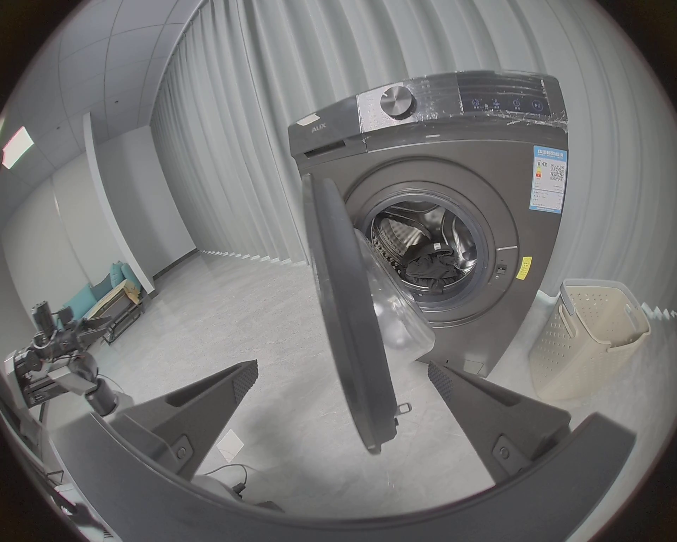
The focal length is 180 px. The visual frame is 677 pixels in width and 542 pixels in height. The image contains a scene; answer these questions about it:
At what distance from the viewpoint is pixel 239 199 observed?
152.8 cm

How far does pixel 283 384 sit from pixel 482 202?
0.892 metres

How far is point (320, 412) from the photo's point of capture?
56.1cm

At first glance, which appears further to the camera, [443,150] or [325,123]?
[325,123]

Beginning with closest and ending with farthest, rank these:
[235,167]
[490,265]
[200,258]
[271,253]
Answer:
1. [490,265]
2. [235,167]
3. [271,253]
4. [200,258]

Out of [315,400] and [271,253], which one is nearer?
[315,400]

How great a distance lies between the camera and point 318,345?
834mm

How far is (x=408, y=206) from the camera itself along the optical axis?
625 mm

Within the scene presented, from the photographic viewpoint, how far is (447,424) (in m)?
0.421

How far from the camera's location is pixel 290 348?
2.780 ft

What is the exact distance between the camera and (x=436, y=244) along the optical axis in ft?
1.915

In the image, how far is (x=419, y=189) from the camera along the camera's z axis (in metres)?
0.329

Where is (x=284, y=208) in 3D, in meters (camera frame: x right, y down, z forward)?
(-0.411, -0.471, 1.313)

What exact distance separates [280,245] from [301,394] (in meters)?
1.257

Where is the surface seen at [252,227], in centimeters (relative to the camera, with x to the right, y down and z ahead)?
(-85.0, -41.8, 167.6)

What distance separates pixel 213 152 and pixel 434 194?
77.68 inches

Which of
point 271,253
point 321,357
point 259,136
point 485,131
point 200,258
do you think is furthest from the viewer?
point 200,258

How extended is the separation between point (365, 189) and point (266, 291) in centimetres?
118.0

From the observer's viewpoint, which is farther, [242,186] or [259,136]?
[242,186]

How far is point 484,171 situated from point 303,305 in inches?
42.22

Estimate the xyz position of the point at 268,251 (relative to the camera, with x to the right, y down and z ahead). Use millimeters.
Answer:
(-696, -187, 1743)

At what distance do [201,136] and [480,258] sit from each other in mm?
2316

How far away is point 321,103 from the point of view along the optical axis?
2.422ft
